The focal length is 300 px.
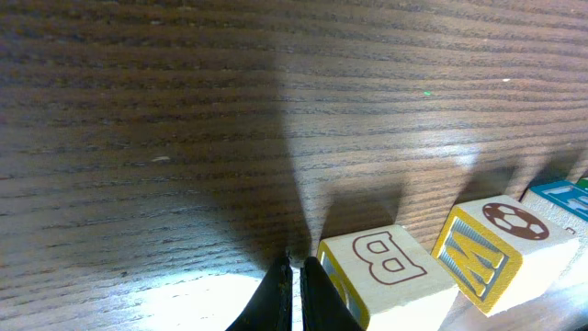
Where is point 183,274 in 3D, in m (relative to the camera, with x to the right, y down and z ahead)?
(-0.031, 0.029, 0.081)

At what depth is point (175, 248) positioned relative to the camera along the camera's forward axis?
0.076 meters

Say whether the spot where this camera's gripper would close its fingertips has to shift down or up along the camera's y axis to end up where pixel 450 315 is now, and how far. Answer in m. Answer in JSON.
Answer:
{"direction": "down", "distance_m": 0.054}

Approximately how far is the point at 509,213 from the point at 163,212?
120mm

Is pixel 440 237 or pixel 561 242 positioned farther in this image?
pixel 440 237

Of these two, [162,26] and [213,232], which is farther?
[213,232]

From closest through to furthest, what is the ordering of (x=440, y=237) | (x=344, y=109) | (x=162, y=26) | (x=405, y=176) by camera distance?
1. (x=162, y=26)
2. (x=344, y=109)
3. (x=405, y=176)
4. (x=440, y=237)

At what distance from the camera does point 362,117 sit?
0.078 meters

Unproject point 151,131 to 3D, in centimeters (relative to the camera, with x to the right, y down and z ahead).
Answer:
(-2.9, -0.7, 6.0)

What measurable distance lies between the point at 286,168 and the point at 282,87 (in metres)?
0.021

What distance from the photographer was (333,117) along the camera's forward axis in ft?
0.244

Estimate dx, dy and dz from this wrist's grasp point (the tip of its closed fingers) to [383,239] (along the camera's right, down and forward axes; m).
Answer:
(0.029, -0.010, 0.001)

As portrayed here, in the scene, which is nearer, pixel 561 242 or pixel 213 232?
pixel 213 232

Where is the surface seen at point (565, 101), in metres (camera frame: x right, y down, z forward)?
(0.101, -0.024, 0.110)

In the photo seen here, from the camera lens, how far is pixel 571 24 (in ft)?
0.298

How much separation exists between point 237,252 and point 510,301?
0.099 metres

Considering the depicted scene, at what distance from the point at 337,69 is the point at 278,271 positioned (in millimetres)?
54

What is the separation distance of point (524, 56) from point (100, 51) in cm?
11.1

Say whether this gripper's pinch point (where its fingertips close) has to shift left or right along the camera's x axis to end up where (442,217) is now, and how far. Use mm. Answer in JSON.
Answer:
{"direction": "right", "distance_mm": 59}

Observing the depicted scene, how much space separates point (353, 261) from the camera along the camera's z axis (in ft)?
0.285

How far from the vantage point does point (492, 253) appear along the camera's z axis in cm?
10.2

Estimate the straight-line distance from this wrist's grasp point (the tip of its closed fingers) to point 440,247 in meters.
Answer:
0.066

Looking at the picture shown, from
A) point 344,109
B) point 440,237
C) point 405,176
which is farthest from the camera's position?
point 440,237

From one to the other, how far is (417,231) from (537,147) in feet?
0.198

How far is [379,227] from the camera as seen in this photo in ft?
0.342

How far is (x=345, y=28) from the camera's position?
64 millimetres

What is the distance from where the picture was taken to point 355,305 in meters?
0.078
